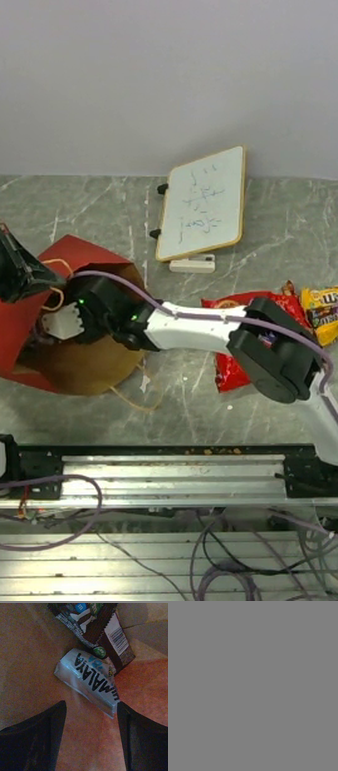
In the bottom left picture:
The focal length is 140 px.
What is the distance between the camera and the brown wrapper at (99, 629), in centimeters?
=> 12.7 cm
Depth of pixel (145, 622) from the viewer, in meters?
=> 0.146 m
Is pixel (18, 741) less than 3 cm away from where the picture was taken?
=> No
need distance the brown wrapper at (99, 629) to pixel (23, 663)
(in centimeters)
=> 7.5 cm
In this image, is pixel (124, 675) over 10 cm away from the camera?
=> Yes
